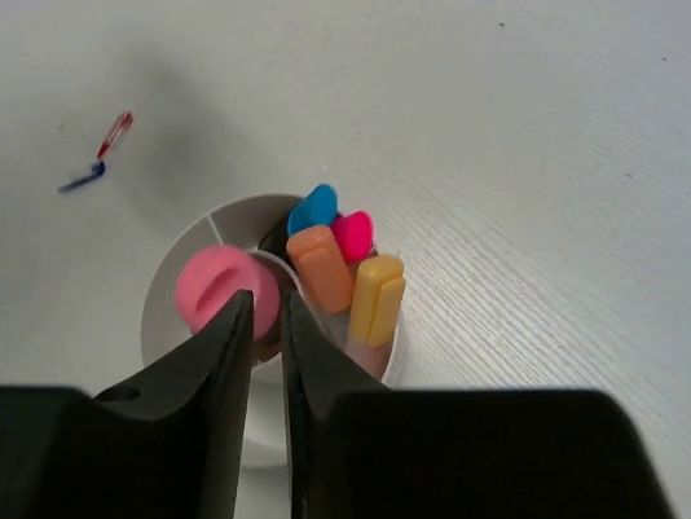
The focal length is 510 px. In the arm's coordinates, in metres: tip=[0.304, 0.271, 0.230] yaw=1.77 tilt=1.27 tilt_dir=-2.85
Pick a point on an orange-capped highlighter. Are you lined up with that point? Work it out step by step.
Orange-capped highlighter: pixel (312, 250)
Going straight down, the gripper lands at: (364, 382)
Error right in the image ≈ -0.005 m
Error up in the image ≈ 0.046 m
Image right, in the arm's axes = (cos(yaw), sin(yaw)) = (cos(1.77), sin(1.77)) = (-0.198, 0.980)
Image up, in the arm's axes = (-sin(yaw), cos(yaw)) = (-0.980, -0.198)
Move = error right × image right + error up × image up = -0.005 × (-0.198, 0.980) + 0.046 × (-0.980, -0.198) = (-0.044, -0.014) m
New position = tip + move = (0.304, 0.271) + (-0.044, -0.014) = (0.260, 0.257) m
Distance to move = √((-0.044)² + (-0.014)²) = 0.046 m
Lined up (within 0.02 m)? 0.046 ≥ 0.02, so no
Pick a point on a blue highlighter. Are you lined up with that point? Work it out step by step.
Blue highlighter: pixel (318, 209)
Going straight down, the gripper lands at: (364, 382)
Error right in the image ≈ -0.005 m
Error up in the image ≈ 0.073 m
Image right, in the arm's axes = (cos(yaw), sin(yaw)) = (cos(1.77), sin(1.77)) = (-0.198, 0.980)
Image up, in the arm's axes = (-sin(yaw), cos(yaw)) = (-0.980, -0.198)
Move = error right × image right + error up × image up = -0.005 × (-0.198, 0.980) + 0.073 × (-0.980, -0.198) = (-0.071, -0.019) m
New position = tip + move = (0.304, 0.271) + (-0.071, -0.019) = (0.233, 0.252) m
Distance to move = √((-0.071)² + (-0.019)²) = 0.073 m
Lined up (within 0.02 m)? 0.073 ≥ 0.02, so no
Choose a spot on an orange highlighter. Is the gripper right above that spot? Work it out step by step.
Orange highlighter: pixel (379, 284)
Going straight down, the gripper lands at: (364, 382)
Error right in the image ≈ 0.024 m
Error up in the image ≈ 0.030 m
Image right, in the arm's axes = (cos(yaw), sin(yaw)) = (cos(1.77), sin(1.77)) = (-0.198, 0.980)
Image up, in the arm's axes = (-sin(yaw), cos(yaw)) = (-0.980, -0.198)
Move = error right × image right + error up × image up = 0.024 × (-0.198, 0.980) + 0.030 × (-0.980, -0.198) = (-0.034, 0.018) m
New position = tip + move = (0.304, 0.271) + (-0.034, 0.018) = (0.270, 0.289) m
Distance to move = √((-0.034)² + 0.018²) = 0.038 m
Lined up (within 0.02 m)? 0.038 ≥ 0.02, so no
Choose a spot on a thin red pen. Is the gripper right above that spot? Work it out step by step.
Thin red pen: pixel (123, 122)
Going straight down, the gripper lands at: (364, 382)
Error right in the image ≈ -0.215 m
Error up in the image ≈ 0.239 m
Image right, in the arm's axes = (cos(yaw), sin(yaw)) = (cos(1.77), sin(1.77)) = (-0.198, 0.980)
Image up, in the arm's axes = (-sin(yaw), cos(yaw)) = (-0.980, -0.198)
Move = error right × image right + error up × image up = -0.215 × (-0.198, 0.980) + 0.239 × (-0.980, -0.198) = (-0.192, -0.258) m
New position = tip + move = (0.304, 0.271) + (-0.192, -0.258) = (0.112, 0.013) m
Distance to move = √((-0.192)² + (-0.258)²) = 0.322 m
Lined up (within 0.02 m)? 0.322 ≥ 0.02, so no
